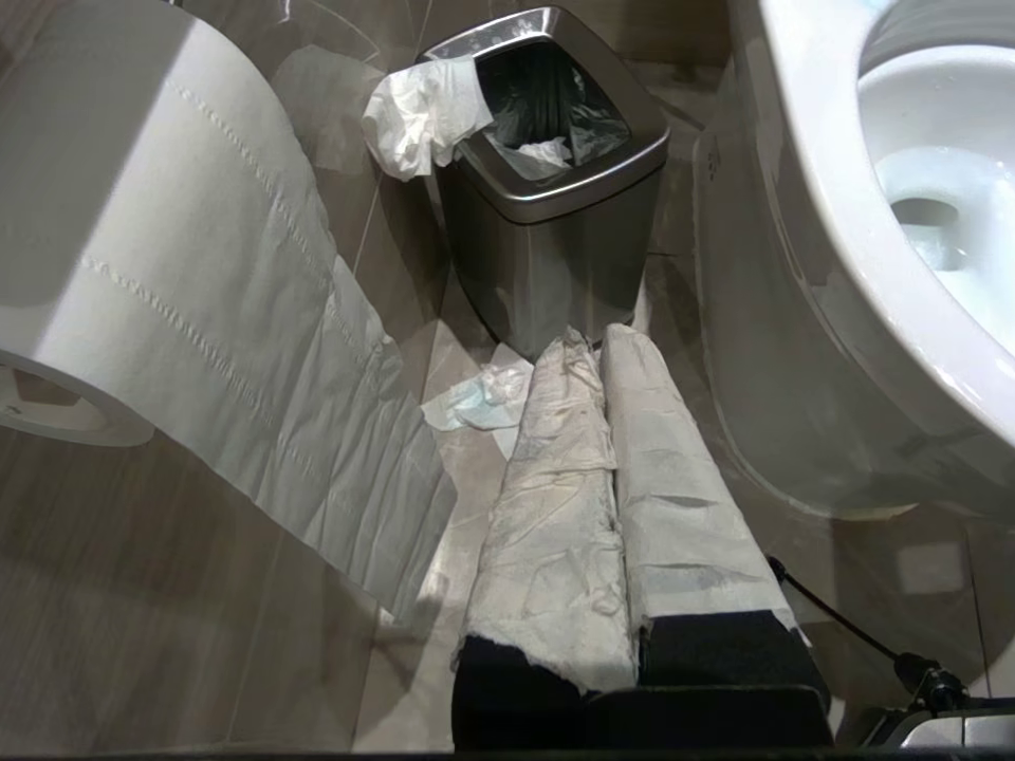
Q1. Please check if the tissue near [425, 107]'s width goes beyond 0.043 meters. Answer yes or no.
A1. yes

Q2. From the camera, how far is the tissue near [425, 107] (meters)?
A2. 0.585

